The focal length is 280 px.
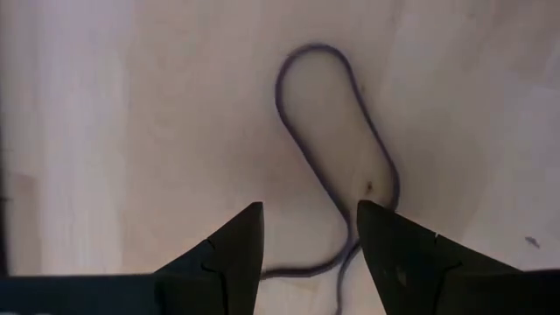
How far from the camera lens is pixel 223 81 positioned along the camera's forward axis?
11.1 centimetres

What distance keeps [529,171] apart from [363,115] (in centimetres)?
6.1

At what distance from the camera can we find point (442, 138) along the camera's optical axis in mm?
101

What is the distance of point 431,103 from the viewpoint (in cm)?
9.9

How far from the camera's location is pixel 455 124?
0.099m

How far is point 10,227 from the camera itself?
0.486ft

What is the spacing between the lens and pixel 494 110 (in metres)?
0.096

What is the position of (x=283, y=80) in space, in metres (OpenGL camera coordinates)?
(0.001, 0.030, -0.106)

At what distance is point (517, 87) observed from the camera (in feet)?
0.306

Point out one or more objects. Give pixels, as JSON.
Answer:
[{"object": "dark rubber band", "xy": [306, 154]}]

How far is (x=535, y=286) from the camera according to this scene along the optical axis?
3.9cm

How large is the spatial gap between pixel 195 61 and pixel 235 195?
0.185 ft

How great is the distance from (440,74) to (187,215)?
11.5 cm

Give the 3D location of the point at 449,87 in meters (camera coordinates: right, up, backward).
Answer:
(0.058, 0.025, -0.097)

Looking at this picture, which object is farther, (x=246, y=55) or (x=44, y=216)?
(x=44, y=216)

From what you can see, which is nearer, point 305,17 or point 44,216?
point 305,17

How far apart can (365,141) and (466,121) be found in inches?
1.38

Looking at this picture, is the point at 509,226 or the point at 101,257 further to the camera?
the point at 101,257
